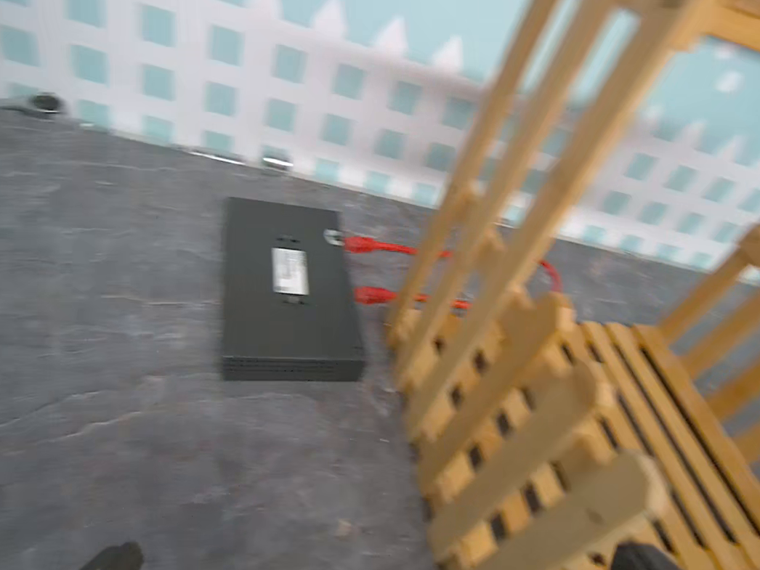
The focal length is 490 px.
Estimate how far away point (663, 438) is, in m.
0.395
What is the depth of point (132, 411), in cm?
29.6
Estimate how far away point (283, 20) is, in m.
0.441
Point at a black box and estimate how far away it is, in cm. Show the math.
Location: (292, 338)
Edges: (223, 288), (351, 289)
Size in the image = sqrt((351 - 223)^2 + (289 - 288)^2) = 128 px
Physical size ≈ 9.6 cm
Depth = focal length * physical size / size in the image = 490 * 9.6 / 128 = 36.8 cm
